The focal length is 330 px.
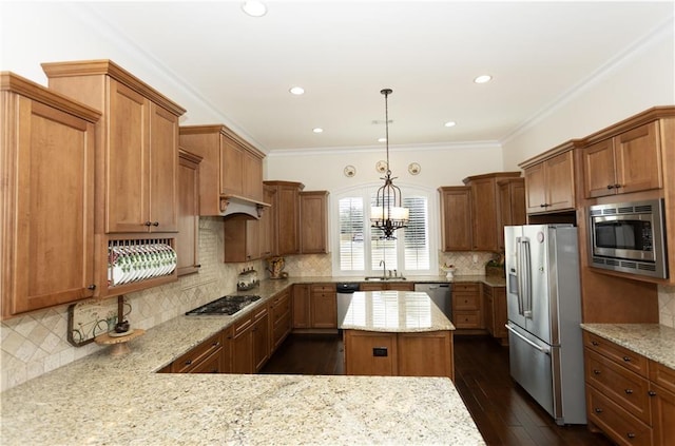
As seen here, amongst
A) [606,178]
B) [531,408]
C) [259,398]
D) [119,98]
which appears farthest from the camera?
[531,408]

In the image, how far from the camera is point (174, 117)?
2.53m

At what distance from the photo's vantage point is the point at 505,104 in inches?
166

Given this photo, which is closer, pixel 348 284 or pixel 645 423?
pixel 645 423

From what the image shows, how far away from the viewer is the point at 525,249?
3365 millimetres

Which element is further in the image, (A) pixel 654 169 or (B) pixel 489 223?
(B) pixel 489 223

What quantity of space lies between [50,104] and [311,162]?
4.90 meters

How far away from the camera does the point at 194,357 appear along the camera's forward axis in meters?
2.51

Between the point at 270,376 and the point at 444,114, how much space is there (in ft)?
13.2

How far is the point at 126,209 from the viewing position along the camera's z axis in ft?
6.54

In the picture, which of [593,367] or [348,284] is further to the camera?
[348,284]

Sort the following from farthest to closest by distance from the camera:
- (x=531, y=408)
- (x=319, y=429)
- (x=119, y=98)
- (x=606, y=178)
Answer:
1. (x=531, y=408)
2. (x=606, y=178)
3. (x=119, y=98)
4. (x=319, y=429)

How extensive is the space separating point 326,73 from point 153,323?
9.33 feet

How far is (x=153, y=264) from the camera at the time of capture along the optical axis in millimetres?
2254

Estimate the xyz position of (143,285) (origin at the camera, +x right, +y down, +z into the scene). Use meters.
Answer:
(-1.28, 0.41, 2.19)

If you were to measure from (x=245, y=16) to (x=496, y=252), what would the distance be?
5.06m

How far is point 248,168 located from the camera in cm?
404

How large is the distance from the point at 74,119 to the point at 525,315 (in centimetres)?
398

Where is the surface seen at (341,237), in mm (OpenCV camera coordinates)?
(71, 282, 6305)

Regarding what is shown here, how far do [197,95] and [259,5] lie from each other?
1765mm

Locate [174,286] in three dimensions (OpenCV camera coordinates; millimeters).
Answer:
(-1618, 629, 3275)

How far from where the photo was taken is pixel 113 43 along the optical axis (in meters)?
2.54

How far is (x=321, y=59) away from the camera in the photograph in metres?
3.01
